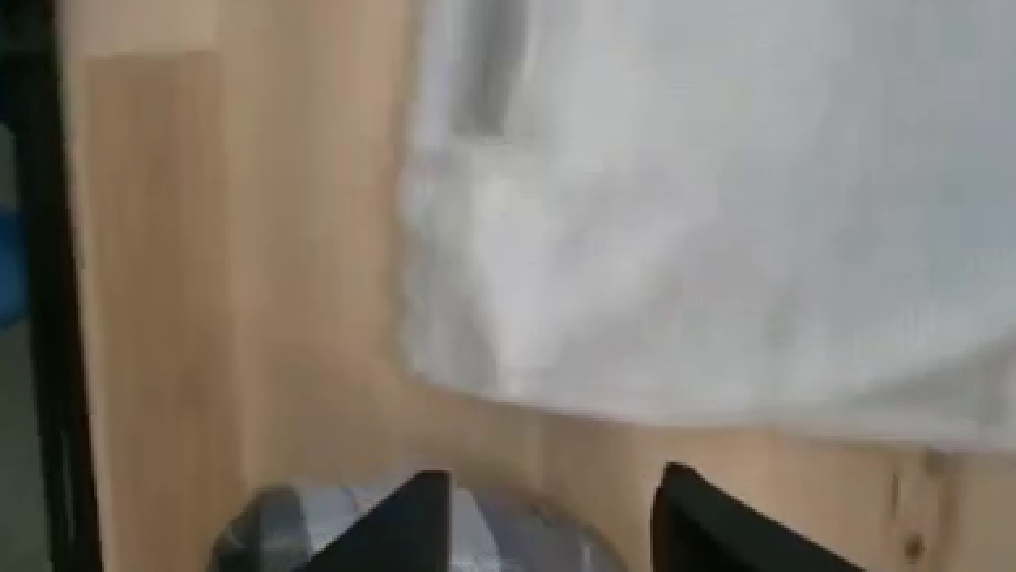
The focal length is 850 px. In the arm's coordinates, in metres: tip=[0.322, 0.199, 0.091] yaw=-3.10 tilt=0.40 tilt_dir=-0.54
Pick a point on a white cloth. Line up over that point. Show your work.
White cloth: pixel (857, 171)
Where the gripper would land: (659, 389)
Offset right in the image ≈ 0.040 m
Offset up in the image ≈ 0.049 m
Image right, in the arm's axes = (cos(yaw), sin(yaw)) = (cos(-3.10), sin(-3.10)) = (-0.999, -0.042)
Image up, in the arm's axes = (-sin(yaw), cos(yaw)) = (0.042, -0.999)
Move = offset right × image right + offset up × image up = 0.040 × (-0.999, -0.042) + 0.049 × (0.042, -0.999) = (-0.038, -0.051) m
Target = tip + move = (0.322, 0.199) + (-0.038, -0.051) = (0.284, 0.148) m
Length of the move = √((-0.038)² + (-0.051)²) = 0.064 m
Lined up to begin with (within 0.02 m)? 0.064 ≥ 0.02, so no
